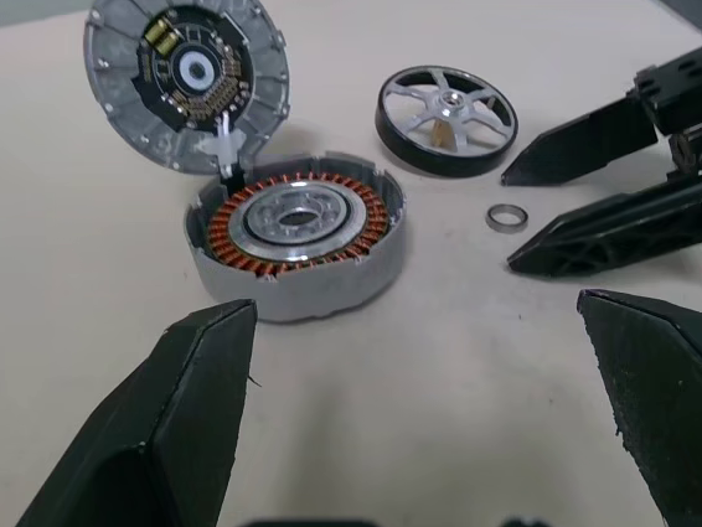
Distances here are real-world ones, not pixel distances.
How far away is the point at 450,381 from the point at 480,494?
36 millimetres

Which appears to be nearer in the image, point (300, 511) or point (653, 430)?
point (653, 430)

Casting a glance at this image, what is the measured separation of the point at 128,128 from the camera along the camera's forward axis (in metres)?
0.165

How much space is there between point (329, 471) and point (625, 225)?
12.8 centimetres

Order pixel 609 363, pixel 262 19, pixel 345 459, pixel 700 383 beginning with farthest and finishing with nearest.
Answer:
pixel 262 19 > pixel 345 459 > pixel 609 363 > pixel 700 383

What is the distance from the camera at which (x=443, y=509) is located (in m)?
0.126

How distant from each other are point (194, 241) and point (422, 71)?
0.516 ft

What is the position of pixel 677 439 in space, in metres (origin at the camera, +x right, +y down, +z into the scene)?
(0.050, 0.027, 0.074)

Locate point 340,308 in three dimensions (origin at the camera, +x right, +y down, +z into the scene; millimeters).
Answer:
(-4, 16, 173)

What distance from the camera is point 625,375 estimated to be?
0.292ft

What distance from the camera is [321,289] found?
0.539 ft

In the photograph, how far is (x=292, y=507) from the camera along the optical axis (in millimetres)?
126

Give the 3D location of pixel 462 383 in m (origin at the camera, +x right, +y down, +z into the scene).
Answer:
(0.035, 0.038, 0.155)

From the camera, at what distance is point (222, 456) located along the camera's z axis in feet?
0.273

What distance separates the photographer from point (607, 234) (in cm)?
17.0

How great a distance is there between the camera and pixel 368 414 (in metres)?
0.147

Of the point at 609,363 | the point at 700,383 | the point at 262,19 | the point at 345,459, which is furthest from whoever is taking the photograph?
the point at 262,19

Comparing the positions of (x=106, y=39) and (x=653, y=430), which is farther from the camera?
(x=106, y=39)

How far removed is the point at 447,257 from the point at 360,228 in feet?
0.147

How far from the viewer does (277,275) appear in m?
0.160

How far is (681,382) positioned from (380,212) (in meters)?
0.124

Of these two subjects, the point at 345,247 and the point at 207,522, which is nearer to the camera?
the point at 207,522

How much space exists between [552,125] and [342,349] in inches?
7.67
